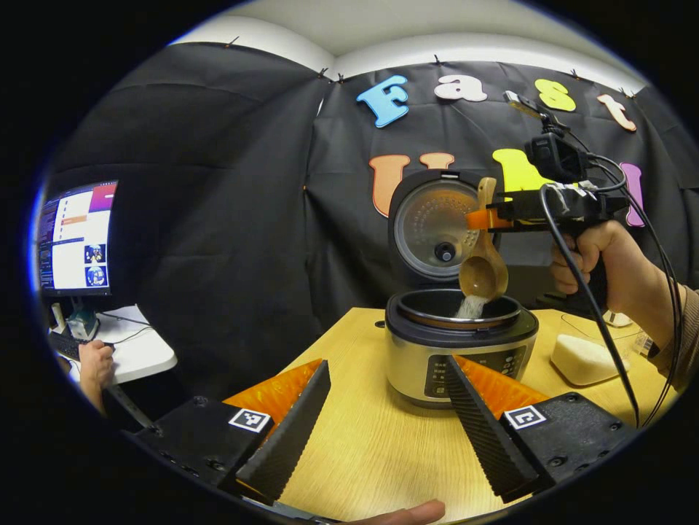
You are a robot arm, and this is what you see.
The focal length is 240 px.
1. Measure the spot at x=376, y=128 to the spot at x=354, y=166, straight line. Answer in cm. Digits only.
21.9
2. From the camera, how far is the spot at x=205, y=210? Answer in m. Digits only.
0.640
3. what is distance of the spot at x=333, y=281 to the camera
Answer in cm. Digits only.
87.7
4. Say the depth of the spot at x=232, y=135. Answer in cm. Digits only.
64.7
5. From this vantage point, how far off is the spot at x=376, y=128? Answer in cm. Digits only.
78.9
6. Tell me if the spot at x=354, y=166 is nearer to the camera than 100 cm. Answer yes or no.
Yes
